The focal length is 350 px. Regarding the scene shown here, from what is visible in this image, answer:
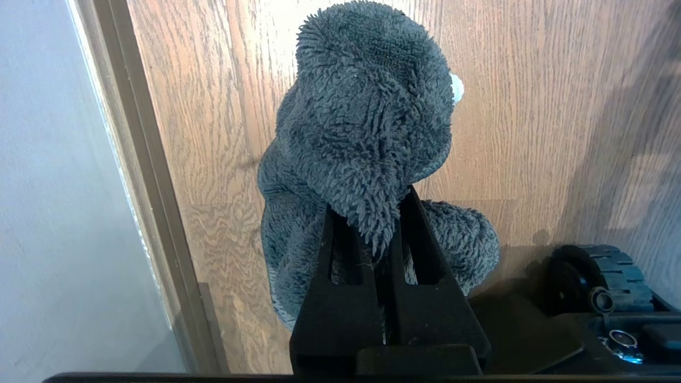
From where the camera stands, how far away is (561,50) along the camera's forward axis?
1.429 feet

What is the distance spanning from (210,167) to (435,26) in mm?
361

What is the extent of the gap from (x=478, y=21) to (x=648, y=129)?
28.7 cm

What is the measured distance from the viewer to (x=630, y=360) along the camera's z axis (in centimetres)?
33.6

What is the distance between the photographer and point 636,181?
1.668 ft

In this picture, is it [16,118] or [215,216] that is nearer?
[16,118]

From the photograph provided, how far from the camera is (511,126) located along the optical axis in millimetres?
478

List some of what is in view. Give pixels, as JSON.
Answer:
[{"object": "cloth", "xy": [366, 123]}]

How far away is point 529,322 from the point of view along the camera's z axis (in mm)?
441

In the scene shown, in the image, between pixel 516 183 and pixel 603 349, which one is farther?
pixel 516 183

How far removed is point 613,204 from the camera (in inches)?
20.68

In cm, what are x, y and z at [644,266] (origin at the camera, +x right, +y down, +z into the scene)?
(49.6, 11.5, 57.2)

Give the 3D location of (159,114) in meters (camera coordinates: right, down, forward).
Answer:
(-0.252, -0.113, 0.480)

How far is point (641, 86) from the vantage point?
1.484 ft

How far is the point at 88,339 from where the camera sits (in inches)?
15.63

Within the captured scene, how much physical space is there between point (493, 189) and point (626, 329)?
0.744ft

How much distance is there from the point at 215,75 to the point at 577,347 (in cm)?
51.7

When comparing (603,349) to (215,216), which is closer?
(603,349)
